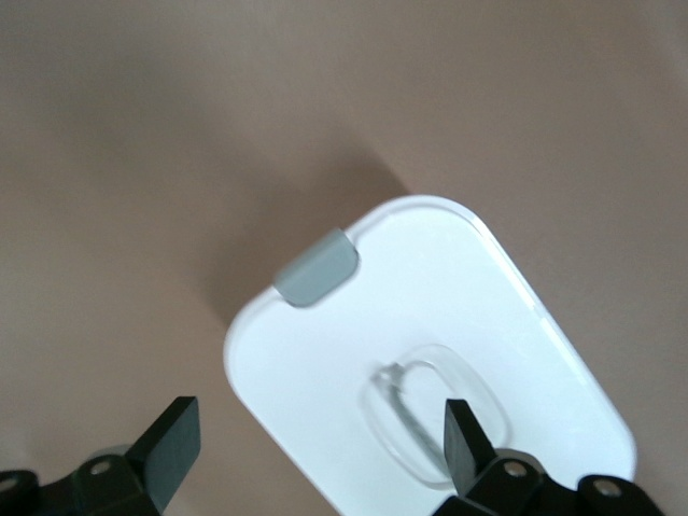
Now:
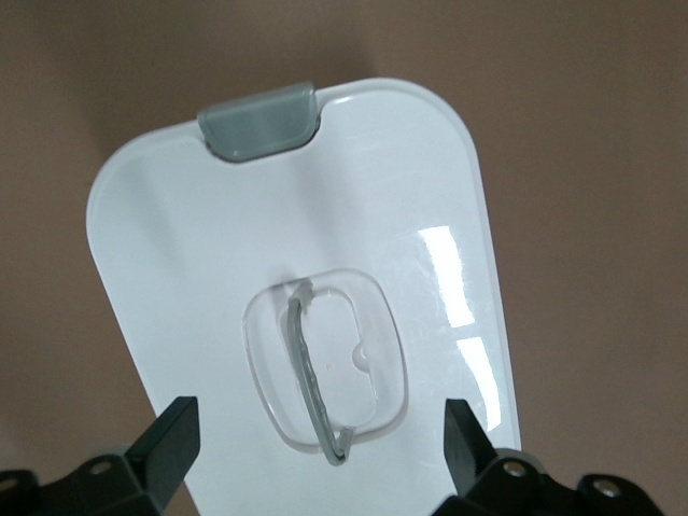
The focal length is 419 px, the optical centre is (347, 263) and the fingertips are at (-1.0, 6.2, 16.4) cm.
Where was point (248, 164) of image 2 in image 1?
[321, 302]
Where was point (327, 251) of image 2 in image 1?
[401, 339]
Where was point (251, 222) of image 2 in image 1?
[338, 339]
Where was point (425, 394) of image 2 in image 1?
[521, 414]
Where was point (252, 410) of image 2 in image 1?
[393, 471]
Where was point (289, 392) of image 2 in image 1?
[414, 451]
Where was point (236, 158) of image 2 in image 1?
[311, 301]
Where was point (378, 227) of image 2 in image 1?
[432, 308]
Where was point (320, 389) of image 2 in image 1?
[435, 441]
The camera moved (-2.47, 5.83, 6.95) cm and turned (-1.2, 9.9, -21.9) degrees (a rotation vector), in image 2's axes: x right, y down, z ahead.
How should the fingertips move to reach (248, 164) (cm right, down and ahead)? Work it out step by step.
In image 1: (321, 302)
Lens distortion: small
With the camera's turn undone = (321, 302) rotated by (1.2, -9.9, 21.9) degrees = (237, 268)
Parallax in y = 268 - 164 = 104 px
Pixels from centre = 268 - 263 = 5 px
Depth = (focal length · move down - pixels from centre · move ahead) / parallax = (419 · 5.83 - 5 · 6.95) / 104 = (2442.77 - 34.75) / 104 = 2408.02 / 104 = 23.2 cm
Right of the camera = (x - centre x) · depth / focal length = (248 - 347) · 23.2 / 419 = -5.5 cm
Down from the camera = (y - centre y) · depth / focal length = (164 - 263) · 23.2 / 419 = -5.5 cm
From the fingertips = (right, down, depth) - fingertips = (-5.5, -5.5, 23.2) - (-1.0, 6.2, 16.4) = (-4.5, -11.7, 6.8) cm
Would the fingertips close on that exact spot? no
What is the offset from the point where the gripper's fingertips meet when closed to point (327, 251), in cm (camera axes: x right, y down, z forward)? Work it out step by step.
In image 1: (401, 339)
Lens distortion: small
With the camera's turn undone = (401, 339) rotated by (1.2, -9.9, 21.9) degrees = (300, 331)
Parallax in y = 331 - 251 = 80 px
Pixels from centre = 331 - 263 = 68 px
Depth = (focal length · move down - pixels from centre · move ahead) / parallax = (419 · 5.83 - 68 · 6.95) / 80 = (2442.77 - 472.6) / 80 = 1970.17 / 80 = 24.6 cm
Right of the camera = (x - centre x) · depth / focal length = (327 - 347) · 24.6 / 419 = -1.2 cm
Down from the camera = (y - centre y) · depth / focal length = (251 - 263) · 24.6 / 419 = -0.7 cm
From the fingertips = (right, down, depth) - fingertips = (-1.2, -0.7, 24.6) - (-1.0, 6.2, 16.4) = (-0.2, -6.9, 8.2) cm
Would the fingertips close on that exact spot? no
